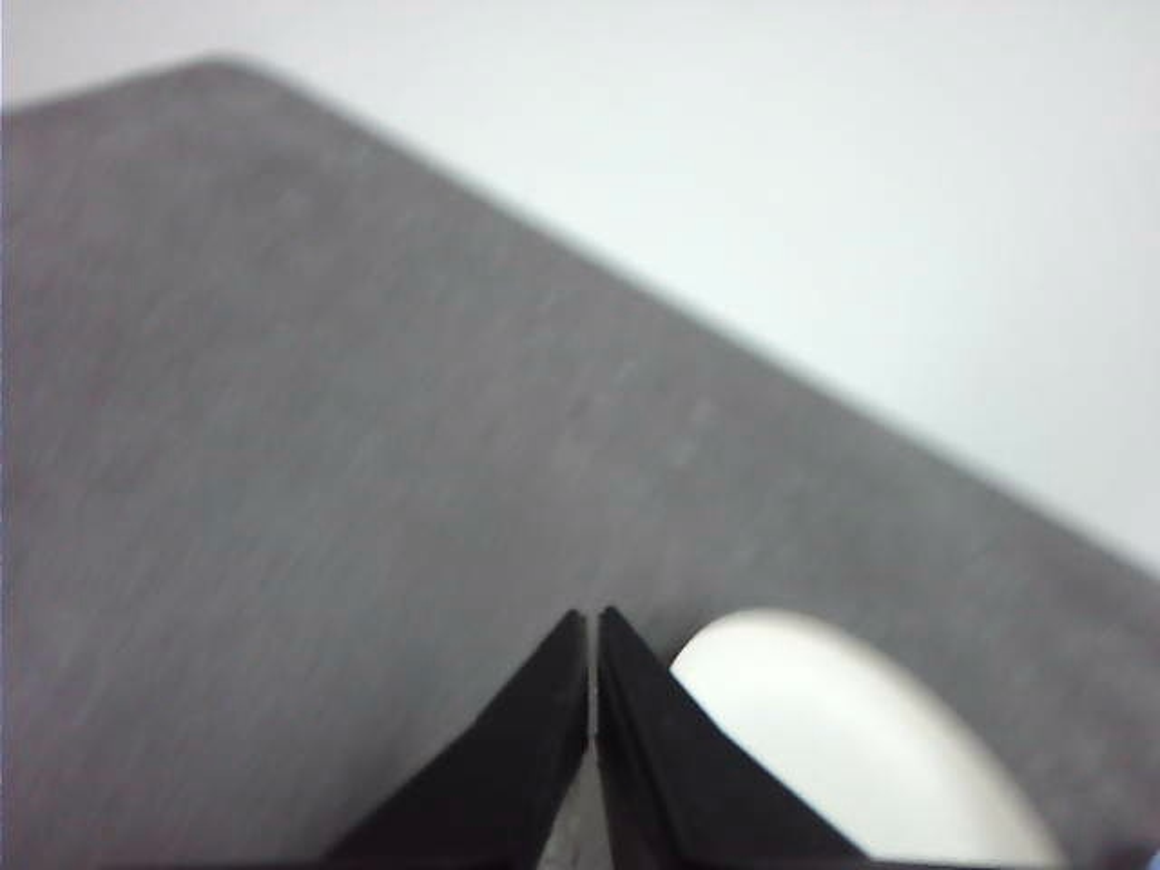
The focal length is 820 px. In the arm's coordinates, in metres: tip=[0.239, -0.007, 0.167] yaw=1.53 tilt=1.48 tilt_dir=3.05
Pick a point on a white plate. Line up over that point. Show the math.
White plate: at (852, 744)
Going straight down, the gripper lands: below the picture
Gap right in the picture ≈ 0.193 m
Gap up in the picture ≈ 0.167 m
Picture right, in the arm's axes = (cos(yaw), sin(yaw)) = (cos(1.53), sin(1.53)) = (0.041, 0.999)
Picture up, in the arm's axes = (-sin(yaw), cos(yaw)) = (-0.999, 0.041)
Move = gap right * picture right + gap up * picture up = 0.193 * (0.041, 0.999) + 0.167 * (-0.999, 0.041) = (-0.159, 0.200) m
Target = tip + move = (0.239, -0.007) + (-0.159, 0.200) = (0.080, 0.193) m
Distance to move = sqrt((-0.159)^2 + 0.200^2) = 0.256 m
Lined up before the move (within 0.02 m)? 0.256 >= 0.02, so no
